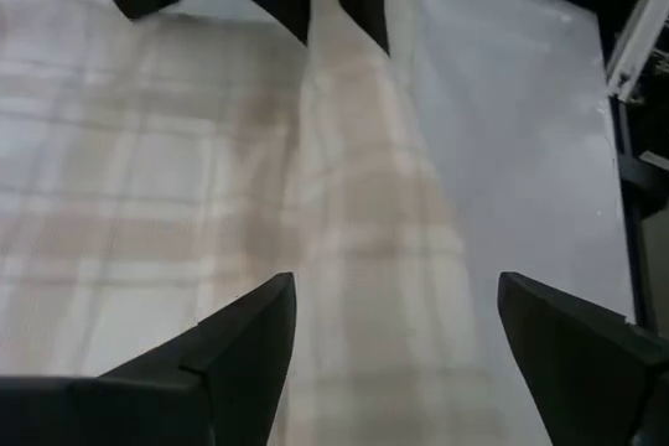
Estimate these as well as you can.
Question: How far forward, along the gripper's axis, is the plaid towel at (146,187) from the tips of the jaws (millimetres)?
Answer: 83 millimetres

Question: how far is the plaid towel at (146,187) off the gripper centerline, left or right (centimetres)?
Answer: left 10.9 centimetres

